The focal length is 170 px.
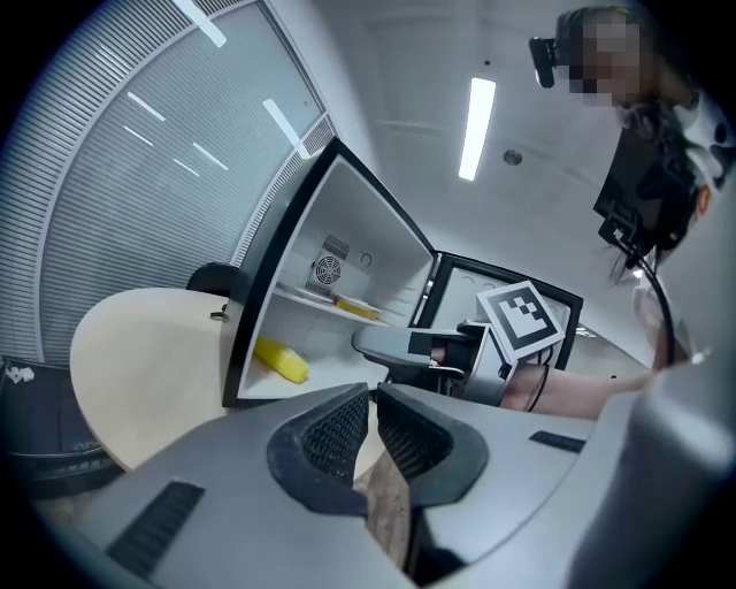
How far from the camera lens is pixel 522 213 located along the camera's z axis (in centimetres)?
207.1

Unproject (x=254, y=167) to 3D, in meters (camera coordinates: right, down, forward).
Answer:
(-0.742, -0.830, 0.853)

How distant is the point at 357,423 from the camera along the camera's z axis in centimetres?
8.9

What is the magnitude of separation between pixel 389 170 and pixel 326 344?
111.83 inches

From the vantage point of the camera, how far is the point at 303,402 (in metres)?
0.077

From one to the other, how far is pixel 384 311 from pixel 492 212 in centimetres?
291.9

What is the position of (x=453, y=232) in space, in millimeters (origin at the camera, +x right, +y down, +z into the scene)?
(1315, -972, 2470)

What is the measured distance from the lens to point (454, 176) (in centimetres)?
218.4

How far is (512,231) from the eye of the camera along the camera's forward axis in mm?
2144

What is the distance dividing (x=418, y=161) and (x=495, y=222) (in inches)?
59.85

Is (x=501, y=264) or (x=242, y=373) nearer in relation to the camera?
(x=242, y=373)

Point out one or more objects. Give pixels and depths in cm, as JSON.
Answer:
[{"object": "corn", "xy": [281, 360], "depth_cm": 30.2}]

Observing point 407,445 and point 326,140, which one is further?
point 326,140

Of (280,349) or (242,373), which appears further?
(280,349)

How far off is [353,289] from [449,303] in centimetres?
29.3

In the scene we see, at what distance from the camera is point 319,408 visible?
0.232ft

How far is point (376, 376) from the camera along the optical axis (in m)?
0.472

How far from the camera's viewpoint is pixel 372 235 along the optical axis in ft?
1.543
